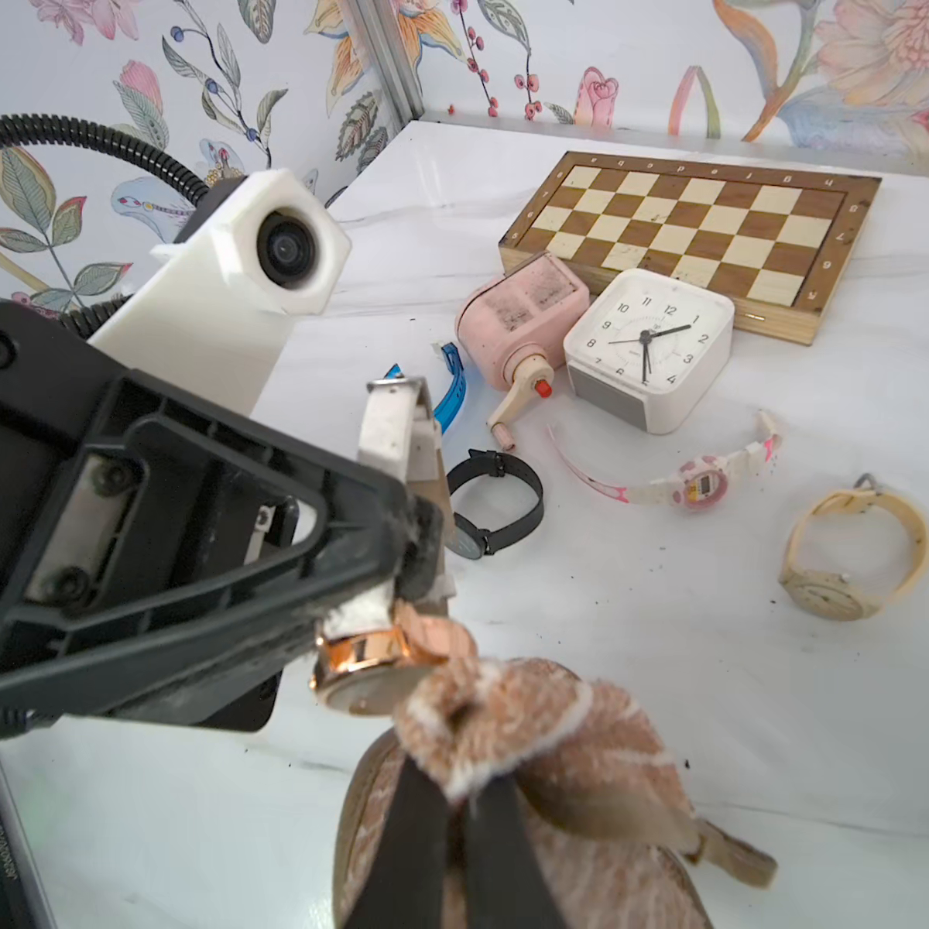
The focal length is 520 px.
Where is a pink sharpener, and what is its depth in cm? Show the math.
Position in the image: (515, 322)
Endpoints: (463, 306), (553, 369)
Size in the image = sqrt((553 - 463)^2 + (369 - 306)^2) = 110 px
Physical size ≈ 7.8 cm
Depth = focal length * physical size / size in the image = 520 * 7.8 / 110 = 36.9 cm
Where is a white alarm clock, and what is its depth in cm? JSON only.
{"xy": [649, 345], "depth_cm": 33.7}
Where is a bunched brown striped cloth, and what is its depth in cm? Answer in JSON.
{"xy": [527, 725], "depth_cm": 7.9}
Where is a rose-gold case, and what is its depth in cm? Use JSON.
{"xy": [367, 668], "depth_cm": 8.0}
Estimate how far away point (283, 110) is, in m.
0.623
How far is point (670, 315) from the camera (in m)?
0.342
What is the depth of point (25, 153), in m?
0.468
